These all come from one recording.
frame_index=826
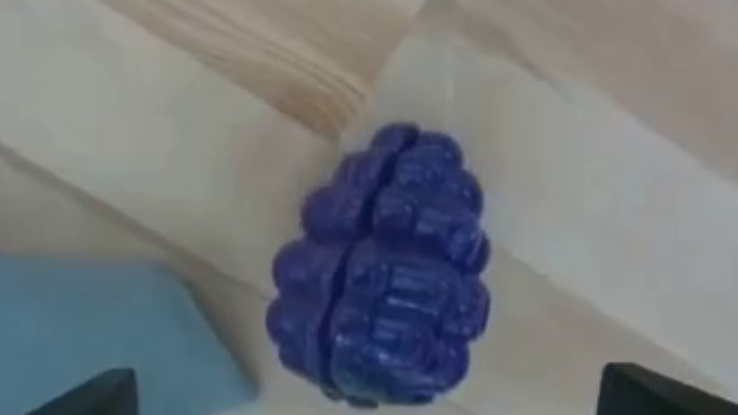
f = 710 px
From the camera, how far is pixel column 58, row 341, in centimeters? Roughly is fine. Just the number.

17

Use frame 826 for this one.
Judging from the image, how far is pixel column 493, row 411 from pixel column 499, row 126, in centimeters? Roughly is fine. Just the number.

8

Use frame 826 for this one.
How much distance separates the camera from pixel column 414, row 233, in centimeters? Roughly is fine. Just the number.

15

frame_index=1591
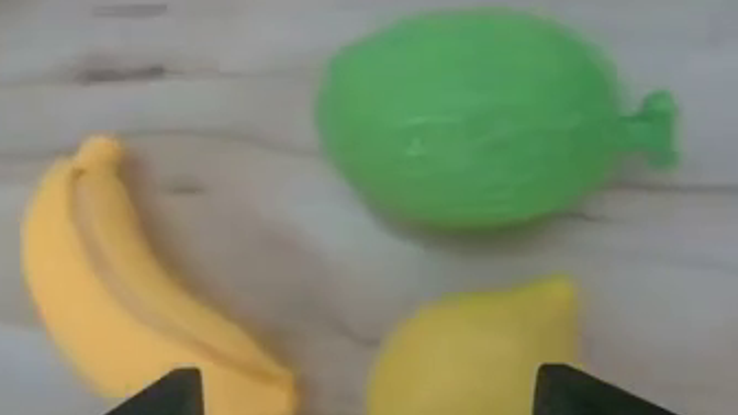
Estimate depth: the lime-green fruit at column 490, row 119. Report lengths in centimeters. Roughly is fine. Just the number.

15

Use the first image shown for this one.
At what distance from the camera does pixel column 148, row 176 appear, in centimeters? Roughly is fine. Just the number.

18

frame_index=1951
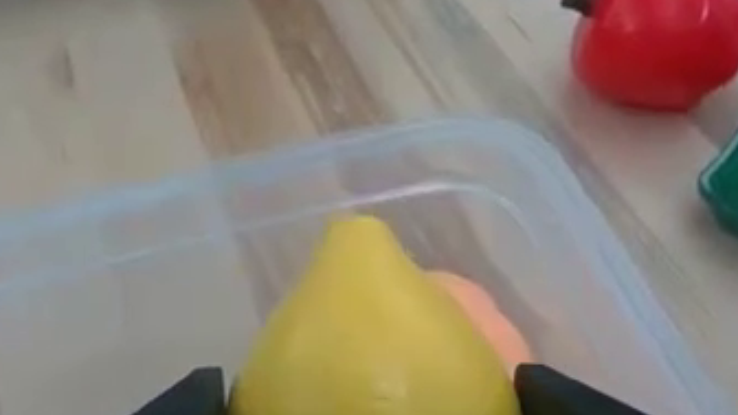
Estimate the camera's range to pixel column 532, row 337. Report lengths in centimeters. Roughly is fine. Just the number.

22

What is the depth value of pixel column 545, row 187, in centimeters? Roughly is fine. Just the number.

17

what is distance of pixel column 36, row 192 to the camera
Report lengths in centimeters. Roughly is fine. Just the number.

26

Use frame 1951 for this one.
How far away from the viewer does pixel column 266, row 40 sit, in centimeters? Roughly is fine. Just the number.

32

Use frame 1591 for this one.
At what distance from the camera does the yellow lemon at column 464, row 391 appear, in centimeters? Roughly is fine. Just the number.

15

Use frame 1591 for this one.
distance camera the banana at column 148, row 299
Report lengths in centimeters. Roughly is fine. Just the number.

17

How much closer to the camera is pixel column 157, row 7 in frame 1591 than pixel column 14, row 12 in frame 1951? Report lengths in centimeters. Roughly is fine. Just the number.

13

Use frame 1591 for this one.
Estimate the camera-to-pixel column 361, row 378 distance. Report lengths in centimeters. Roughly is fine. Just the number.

19

